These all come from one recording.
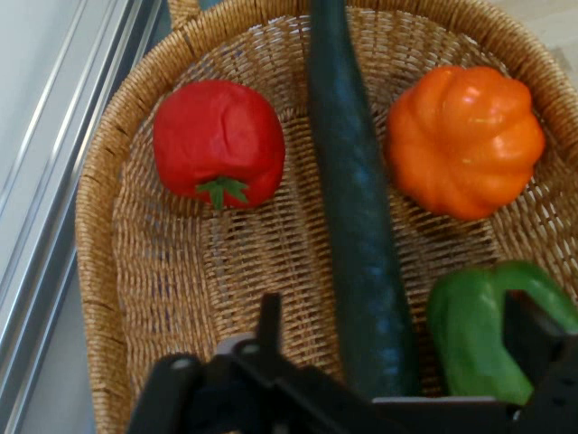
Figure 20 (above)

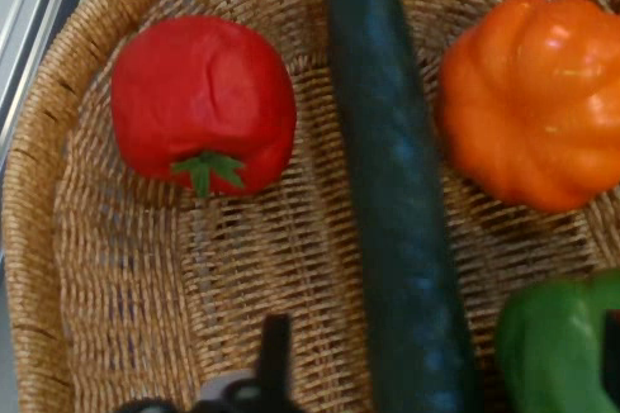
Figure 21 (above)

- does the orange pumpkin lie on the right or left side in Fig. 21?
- Right
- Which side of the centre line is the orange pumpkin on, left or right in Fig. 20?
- Right
